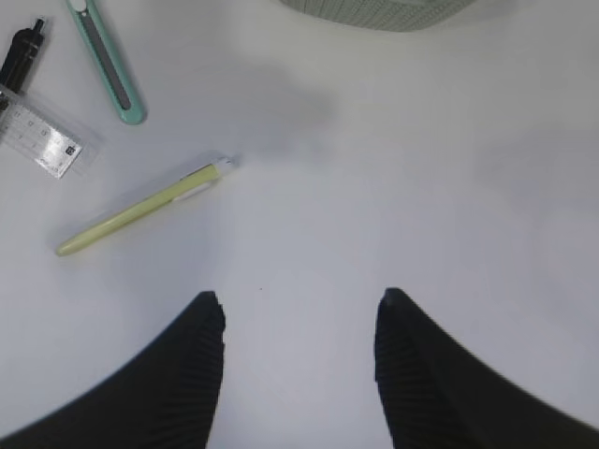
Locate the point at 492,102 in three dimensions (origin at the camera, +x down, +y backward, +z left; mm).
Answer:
(-77, -338, -140)

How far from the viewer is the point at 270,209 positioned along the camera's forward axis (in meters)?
0.32

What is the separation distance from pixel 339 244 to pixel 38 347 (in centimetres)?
21.4

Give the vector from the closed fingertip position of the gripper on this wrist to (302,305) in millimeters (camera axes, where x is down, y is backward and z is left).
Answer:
(44, -205, -2)

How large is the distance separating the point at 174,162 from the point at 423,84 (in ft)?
0.61

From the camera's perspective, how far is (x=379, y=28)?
1.041ft

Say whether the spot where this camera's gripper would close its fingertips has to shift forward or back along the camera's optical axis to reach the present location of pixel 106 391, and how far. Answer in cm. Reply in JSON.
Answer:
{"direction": "back", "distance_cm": 4.7}

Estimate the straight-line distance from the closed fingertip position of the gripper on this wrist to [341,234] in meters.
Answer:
0.21

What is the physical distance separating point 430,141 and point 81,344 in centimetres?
28.0

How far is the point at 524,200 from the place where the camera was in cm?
34.1

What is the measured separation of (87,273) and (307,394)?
17.3 centimetres

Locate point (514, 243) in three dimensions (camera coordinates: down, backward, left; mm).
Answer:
(27, -340, -157)

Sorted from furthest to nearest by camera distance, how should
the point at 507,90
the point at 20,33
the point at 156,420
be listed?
1. the point at 507,90
2. the point at 20,33
3. the point at 156,420

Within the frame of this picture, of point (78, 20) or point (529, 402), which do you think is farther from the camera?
point (78, 20)

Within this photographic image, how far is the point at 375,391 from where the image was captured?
1.090 ft

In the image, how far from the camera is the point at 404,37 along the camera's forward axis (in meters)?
0.33

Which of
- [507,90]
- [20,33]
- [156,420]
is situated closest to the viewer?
[156,420]

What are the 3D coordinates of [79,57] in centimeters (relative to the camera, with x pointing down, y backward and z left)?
(-10.1, -31.0, 14.9)

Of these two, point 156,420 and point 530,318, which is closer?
point 156,420

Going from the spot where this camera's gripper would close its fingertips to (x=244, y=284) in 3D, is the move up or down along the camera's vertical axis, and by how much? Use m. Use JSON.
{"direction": "down", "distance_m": 0.029}

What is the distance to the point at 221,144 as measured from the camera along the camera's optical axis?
0.32 m

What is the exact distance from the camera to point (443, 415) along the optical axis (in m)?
0.07

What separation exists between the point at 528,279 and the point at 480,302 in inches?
1.58

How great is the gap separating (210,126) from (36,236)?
0.448 feet

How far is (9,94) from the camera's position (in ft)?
0.97

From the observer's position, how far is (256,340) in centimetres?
32.4

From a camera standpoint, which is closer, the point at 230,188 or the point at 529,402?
the point at 529,402
